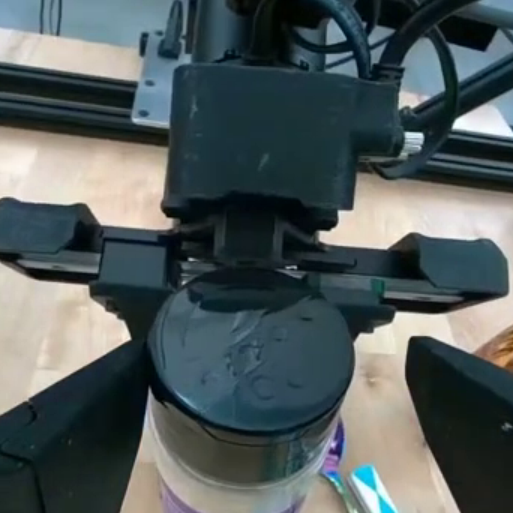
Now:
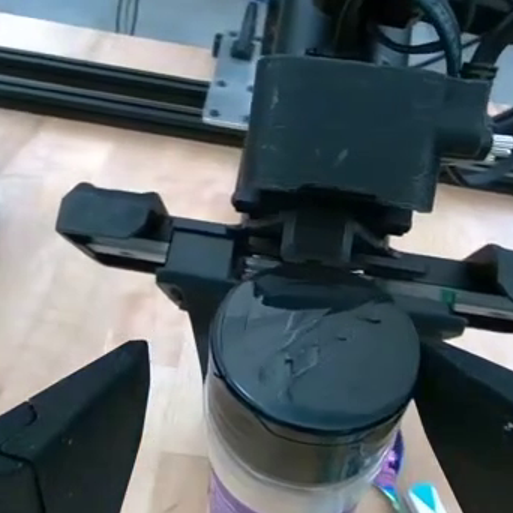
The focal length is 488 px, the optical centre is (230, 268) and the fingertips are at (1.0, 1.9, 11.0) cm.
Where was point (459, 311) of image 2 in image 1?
[388, 297]
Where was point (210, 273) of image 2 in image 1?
[145, 282]
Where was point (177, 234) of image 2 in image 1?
[109, 245]
